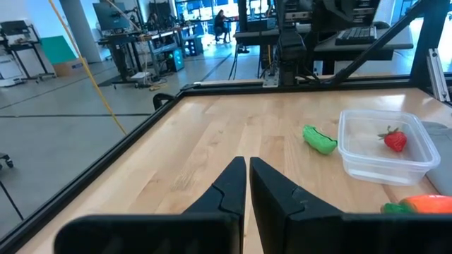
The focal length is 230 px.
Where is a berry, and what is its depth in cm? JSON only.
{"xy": [394, 137], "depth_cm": 39.4}
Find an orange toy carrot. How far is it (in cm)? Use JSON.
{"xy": [432, 207], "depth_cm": 26.9}
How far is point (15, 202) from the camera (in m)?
1.708
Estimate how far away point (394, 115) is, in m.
0.418
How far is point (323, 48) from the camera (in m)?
1.007
